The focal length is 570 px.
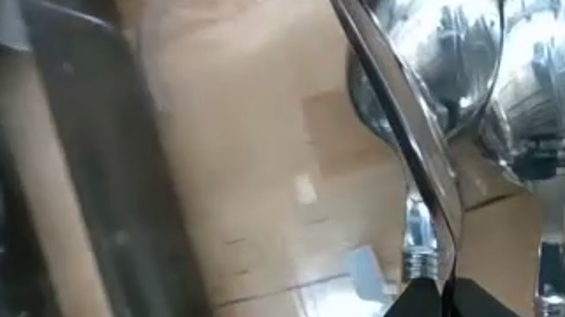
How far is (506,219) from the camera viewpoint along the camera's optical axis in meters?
0.147

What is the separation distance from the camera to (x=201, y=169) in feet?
0.608

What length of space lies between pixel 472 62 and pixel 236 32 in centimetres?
7.6

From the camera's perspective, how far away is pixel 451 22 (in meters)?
0.135

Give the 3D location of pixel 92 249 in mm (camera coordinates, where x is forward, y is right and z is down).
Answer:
(185, -56, 28)

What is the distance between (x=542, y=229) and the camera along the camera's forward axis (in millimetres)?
134

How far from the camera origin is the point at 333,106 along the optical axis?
0.550ft

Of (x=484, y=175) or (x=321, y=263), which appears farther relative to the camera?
(x=321, y=263)

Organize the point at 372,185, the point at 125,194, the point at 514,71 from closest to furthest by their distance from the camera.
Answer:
the point at 514,71 < the point at 372,185 < the point at 125,194

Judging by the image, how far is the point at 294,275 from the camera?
0.173m

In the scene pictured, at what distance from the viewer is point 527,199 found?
0.476ft

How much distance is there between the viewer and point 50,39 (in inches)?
7.27

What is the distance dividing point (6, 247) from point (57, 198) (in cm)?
2.2

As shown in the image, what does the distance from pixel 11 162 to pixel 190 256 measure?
0.066 meters

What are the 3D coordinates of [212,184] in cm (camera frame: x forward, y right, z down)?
(18.4, -2.1, 0.8)

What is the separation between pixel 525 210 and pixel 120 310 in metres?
0.124

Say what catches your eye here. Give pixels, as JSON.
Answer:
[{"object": "silver-headed spoon", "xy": [386, 80]}]

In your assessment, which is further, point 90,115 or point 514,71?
point 90,115
